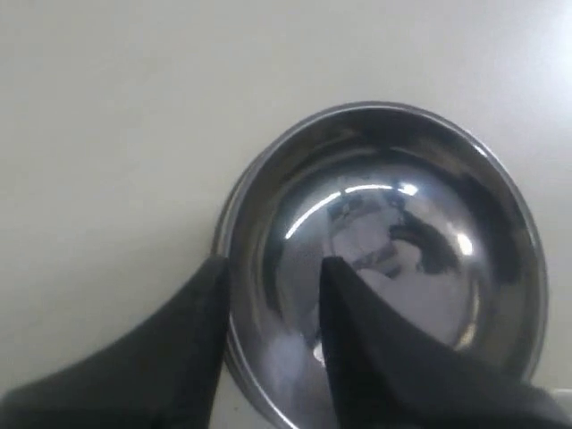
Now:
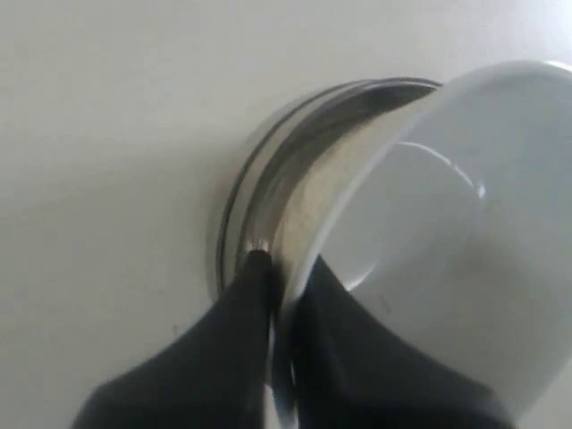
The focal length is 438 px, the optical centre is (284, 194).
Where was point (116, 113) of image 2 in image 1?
[122, 202]
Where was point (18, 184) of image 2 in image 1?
[39, 279]
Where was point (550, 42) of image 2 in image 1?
[521, 70]
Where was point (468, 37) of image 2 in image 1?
[436, 81]
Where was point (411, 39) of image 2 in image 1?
[381, 94]
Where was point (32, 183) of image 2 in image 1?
[52, 277]
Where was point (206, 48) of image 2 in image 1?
[195, 135]
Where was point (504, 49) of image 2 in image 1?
[475, 85]
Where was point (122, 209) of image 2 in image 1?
[136, 289]
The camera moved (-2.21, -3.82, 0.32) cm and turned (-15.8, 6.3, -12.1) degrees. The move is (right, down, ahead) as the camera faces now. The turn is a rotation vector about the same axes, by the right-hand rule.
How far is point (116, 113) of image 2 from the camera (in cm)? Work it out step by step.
Same point in image 1: (122, 202)
Lens distortion: small
With the camera's turn undone = (122, 202) rotated by (15.8, -6.3, 12.1) degrees = (71, 33)
Shift in y = 33 - 113 = -80 px
Pixels from centre = 33 - 194 = -161 px
Depth = (focal length * move down - pixels from centre * move ahead) / shift = (438 * (-3.82) - (-161) * 0.32) / (-80) = (-1673.16 - (-51.52)) / (-80) = -1621.64 / (-80) = 20.3 cm
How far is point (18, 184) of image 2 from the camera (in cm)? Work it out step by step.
Same point in image 1: (39, 279)
Lens distortion: small
With the camera's turn undone = (39, 279) rotated by (15.8, -6.3, 12.1) degrees = (-29, 97)
Shift in y = 97 - 184 = -87 px
Pixels from centre = 97 - 194 = -97 px
Depth = (focal length * move down - pixels from centre * move ahead) / shift = (438 * (-3.82) - (-97) * 0.32) / (-87) = (-1673.16 - (-31.04)) / (-87) = -1642.12 / (-87) = 18.9 cm
